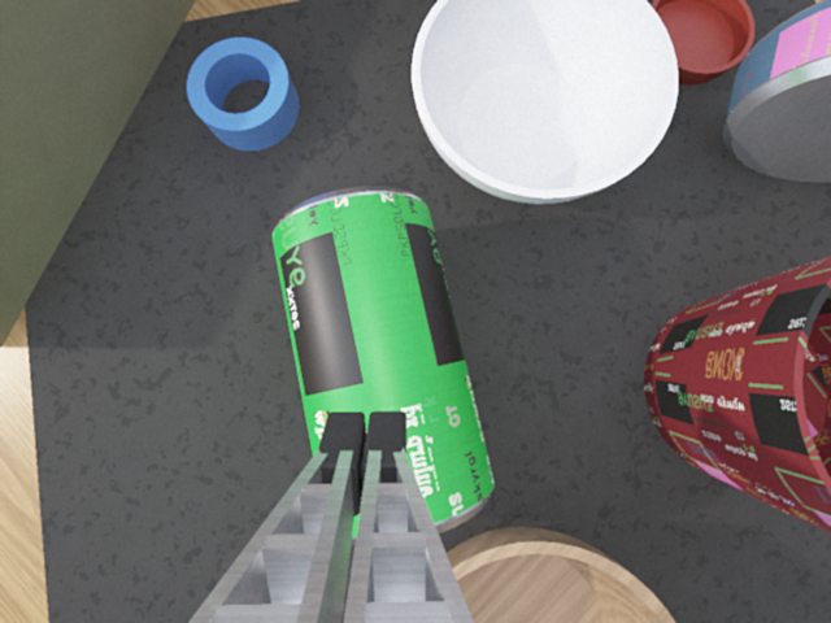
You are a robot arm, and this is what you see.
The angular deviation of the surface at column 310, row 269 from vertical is 63°.
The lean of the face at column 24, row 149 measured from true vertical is 0°.
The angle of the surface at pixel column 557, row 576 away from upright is 90°.
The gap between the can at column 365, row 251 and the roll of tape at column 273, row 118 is 6 cm.
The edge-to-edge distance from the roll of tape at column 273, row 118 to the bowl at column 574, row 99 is 6 cm.
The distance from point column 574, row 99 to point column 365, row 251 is 15 cm.
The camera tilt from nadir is 8°.
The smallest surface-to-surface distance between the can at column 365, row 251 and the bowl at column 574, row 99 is 2 cm.
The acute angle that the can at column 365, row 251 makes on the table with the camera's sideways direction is 77°.
